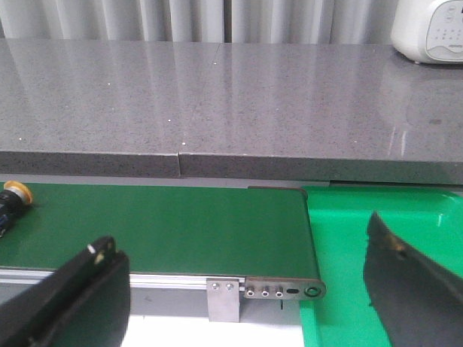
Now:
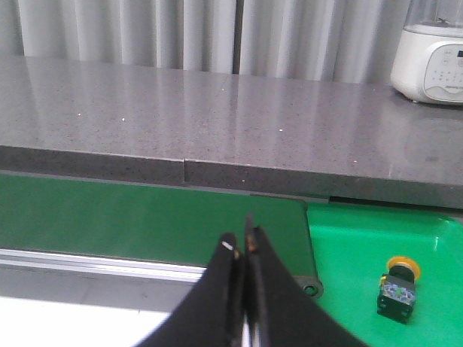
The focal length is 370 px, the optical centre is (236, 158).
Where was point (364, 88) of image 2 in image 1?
[363, 49]
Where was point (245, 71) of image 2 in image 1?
[238, 39]
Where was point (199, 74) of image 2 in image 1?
[189, 46]
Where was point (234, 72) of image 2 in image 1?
[226, 41]
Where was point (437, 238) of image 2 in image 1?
[440, 214]
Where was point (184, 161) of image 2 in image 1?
[178, 155]
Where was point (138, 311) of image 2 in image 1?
[143, 317]
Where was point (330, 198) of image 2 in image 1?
[331, 181]
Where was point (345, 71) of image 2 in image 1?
[344, 31]
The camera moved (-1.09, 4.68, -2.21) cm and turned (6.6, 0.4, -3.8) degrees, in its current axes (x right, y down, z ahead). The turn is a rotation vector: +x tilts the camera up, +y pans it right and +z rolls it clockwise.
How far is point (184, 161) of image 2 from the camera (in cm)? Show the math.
In image 1: (178, 155)
Lens distortion: small
Without the rotation = (178, 155) rotated by (-6.6, -0.4, 3.8) degrees = (174, 194)
Disparity in y = 194 - 161 = 33 px
Pixels from centre = 194 - 158 = 36 px
Depth = (focal length · move down - pixels from centre · move ahead) / disparity = (370 · 4.68 - 36 · (-2.21)) / 33 = (1731.6 - (-79.56)) / 33 = 1811.16 / 33 = 54.9 cm
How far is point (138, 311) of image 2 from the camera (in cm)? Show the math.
In image 1: (143, 317)
Lens distortion: small
Without the rotation = (143, 317) rotated by (-6.6, -0.4, 3.8) degrees = (122, 364)
Disparity in y = 364 - 311 = 53 px
Pixels from centre = 364 - 158 = 206 px
Depth = (focal length · move down - pixels from centre · move ahead) / disparity = (370 · 4.68 - 206 · (-2.21)) / 53 = (1731.6 - (-455.26)) / 53 = 2186.86 / 53 = 41.3 cm
